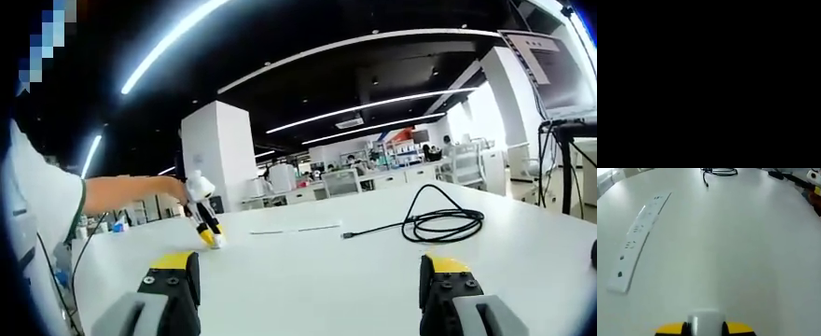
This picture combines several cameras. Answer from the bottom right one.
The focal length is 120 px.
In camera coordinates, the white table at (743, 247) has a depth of 19 cm.
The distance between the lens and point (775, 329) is 12 cm.
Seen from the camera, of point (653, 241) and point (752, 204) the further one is point (752, 204).
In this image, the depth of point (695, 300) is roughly 14 cm.
